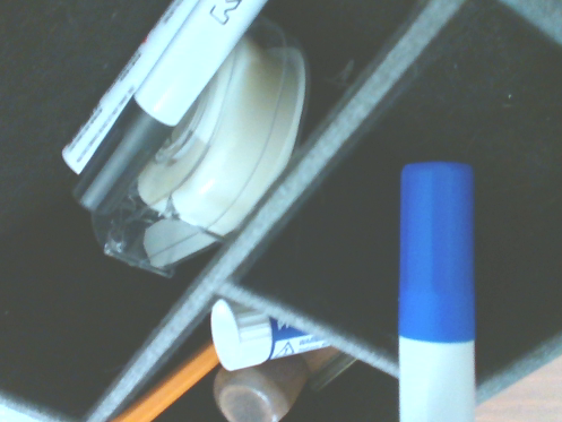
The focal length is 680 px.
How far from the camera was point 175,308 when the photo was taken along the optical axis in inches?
6.63

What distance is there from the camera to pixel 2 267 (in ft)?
0.727

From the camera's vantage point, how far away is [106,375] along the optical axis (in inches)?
8.40

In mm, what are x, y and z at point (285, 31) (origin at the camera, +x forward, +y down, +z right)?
(203, -54, 1)

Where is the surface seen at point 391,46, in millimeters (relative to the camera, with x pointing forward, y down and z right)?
(111, -27, 18)

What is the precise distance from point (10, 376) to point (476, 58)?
0.162 meters

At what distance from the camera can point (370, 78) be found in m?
0.115

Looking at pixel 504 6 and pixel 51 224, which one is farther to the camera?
pixel 51 224

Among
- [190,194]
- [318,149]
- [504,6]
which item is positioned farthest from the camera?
[190,194]

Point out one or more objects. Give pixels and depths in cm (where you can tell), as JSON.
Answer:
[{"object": "blue-capped marker", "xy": [438, 251]}, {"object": "white marker", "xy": [233, 19], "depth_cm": 17.5}]

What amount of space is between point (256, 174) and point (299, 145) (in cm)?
1.4

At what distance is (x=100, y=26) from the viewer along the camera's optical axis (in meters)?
0.171

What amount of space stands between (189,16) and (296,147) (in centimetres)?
4.5

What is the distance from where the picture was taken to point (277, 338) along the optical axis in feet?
0.592

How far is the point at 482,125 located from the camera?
0.205 metres

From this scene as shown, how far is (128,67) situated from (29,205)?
0.197ft

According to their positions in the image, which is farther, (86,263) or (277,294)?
(86,263)

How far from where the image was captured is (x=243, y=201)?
181 mm
